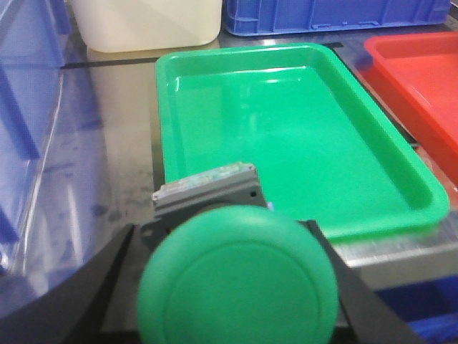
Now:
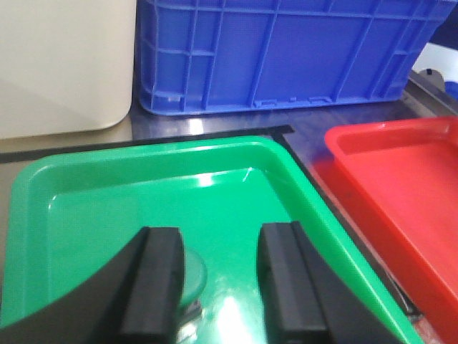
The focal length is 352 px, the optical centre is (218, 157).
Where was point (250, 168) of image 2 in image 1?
[304, 66]
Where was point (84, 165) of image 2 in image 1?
[194, 57]
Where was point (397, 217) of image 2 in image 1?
[411, 86]
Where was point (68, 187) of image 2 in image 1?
[185, 72]
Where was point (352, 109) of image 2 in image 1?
[397, 31]
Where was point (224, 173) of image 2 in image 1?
[285, 69]
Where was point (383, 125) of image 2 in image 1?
[419, 35]
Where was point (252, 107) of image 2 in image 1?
[310, 29]
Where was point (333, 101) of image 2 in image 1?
[380, 24]
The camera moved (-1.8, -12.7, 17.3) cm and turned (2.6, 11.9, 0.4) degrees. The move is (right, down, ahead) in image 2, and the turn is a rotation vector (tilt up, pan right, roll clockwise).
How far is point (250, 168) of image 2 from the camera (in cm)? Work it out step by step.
Same point in image 1: (304, 66)
Lens distortion: small
Without the rotation = (304, 66) rotated by (-2.6, -11.9, -0.4) degrees = (228, 85)
Disparity in y = 85 - 168 = -83 px
Pixels from centre = 85 - 157 = -72 px
Depth = (focal length * move down - pixels from centre * move ahead) / disparity = (352 * (-12.7) - (-72) * 17.3) / (-83) = (-4470.4 - (-1245.6)) / (-83) = -3224.8 / (-83) = 38.9 cm
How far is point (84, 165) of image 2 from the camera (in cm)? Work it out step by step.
Same point in image 1: (194, 57)
Lens distortion: small
Without the rotation = (194, 57) rotated by (-2.6, -11.9, -0.4) degrees = (118, 71)
Disparity in y = 71 - 165 = -94 px
Pixels from centre = 71 - 157 = -86 px
Depth = (focal length * move down - pixels from centre * move ahead) / disparity = (352 * (-12.7) - (-86) * 17.3) / (-94) = (-4470.4 - (-1487.8)) / (-94) = -2982.6 / (-94) = 31.7 cm
